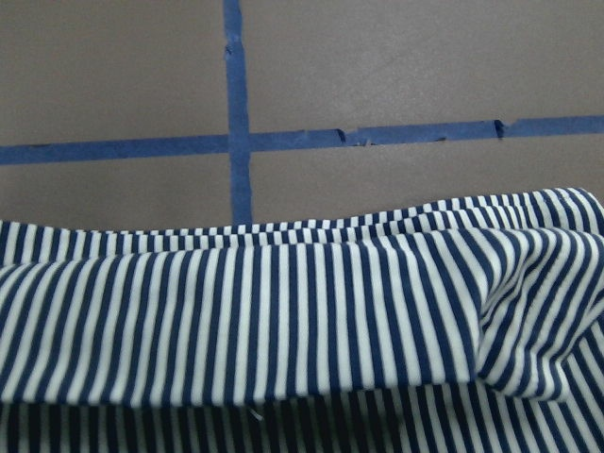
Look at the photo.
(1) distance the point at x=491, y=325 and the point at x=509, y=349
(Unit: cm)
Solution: 1.0
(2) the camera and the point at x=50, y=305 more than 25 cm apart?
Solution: no
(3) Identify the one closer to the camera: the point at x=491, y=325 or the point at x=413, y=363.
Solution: point at x=413, y=363
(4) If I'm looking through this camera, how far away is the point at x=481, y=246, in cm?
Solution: 15.6
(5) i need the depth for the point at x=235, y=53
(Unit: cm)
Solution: 22.5
